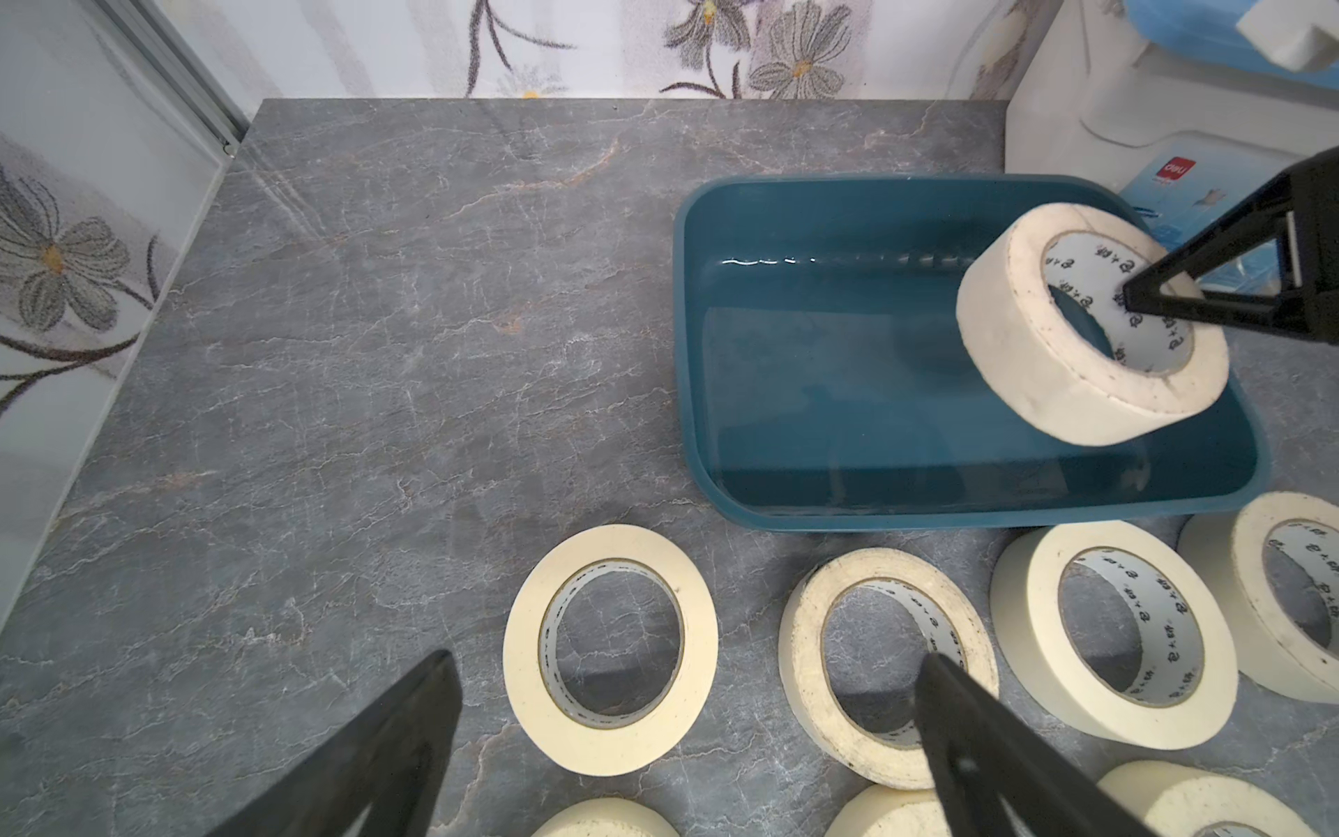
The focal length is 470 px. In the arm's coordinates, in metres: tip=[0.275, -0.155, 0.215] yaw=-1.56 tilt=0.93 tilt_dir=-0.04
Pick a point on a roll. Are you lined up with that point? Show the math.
Roll: at (1090, 399)
Where the gripper would land if it went straight down: (658, 664)
Gap right in the image ≈ 0.191 m
Gap up in the image ≈ 0.102 m
Image right, in the arm's axes = (cos(yaw), sin(yaw)) = (cos(-1.56), sin(-1.56)) = (0.011, -1.000)
Image up, in the arm's axes = (-sin(yaw), cos(yaw)) = (1.000, 0.011)
Move = gap right * image right + gap up * image up = 0.191 * (0.011, -1.000) + 0.102 * (1.000, 0.011) = (0.104, -0.190) m
Target = tip + move = (0.275, -0.155) + (0.104, -0.190) = (0.379, -0.345) m
Length of the move = sqrt(0.104^2 + (-0.190)^2) = 0.217 m
Lined up (within 0.02 m)? 0.217 >= 0.02, so no
